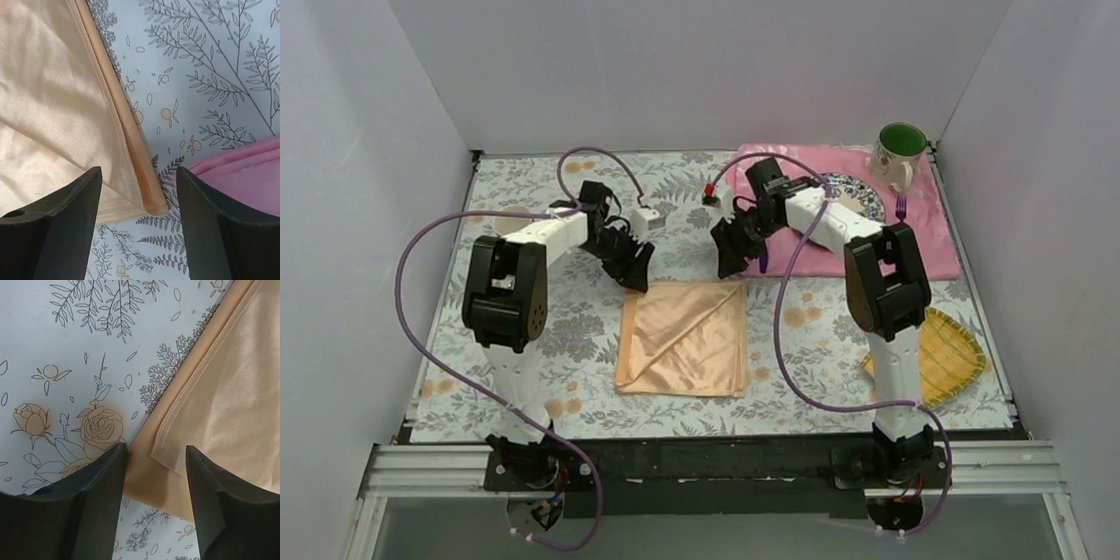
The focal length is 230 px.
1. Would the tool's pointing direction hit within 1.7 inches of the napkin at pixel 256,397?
No
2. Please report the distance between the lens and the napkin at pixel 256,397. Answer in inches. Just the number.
6.9
